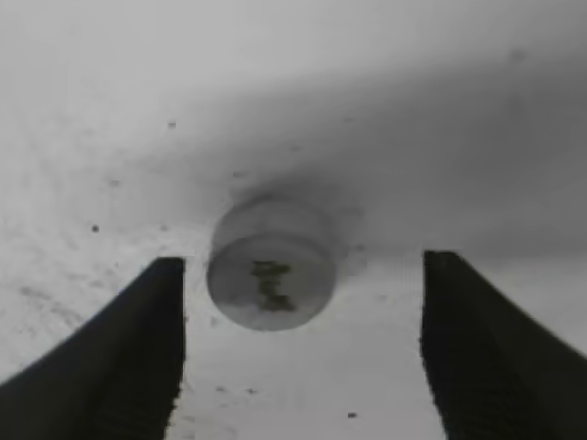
[request] How far from the camera would you say the cap is?
[reply] 0.125 m
[request] How far would I have to move to get from pixel <462, 343> to pixel <273, 109> in a straight line?
[reply] 0.057 m
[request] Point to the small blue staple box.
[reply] The camera can't see the small blue staple box from here.
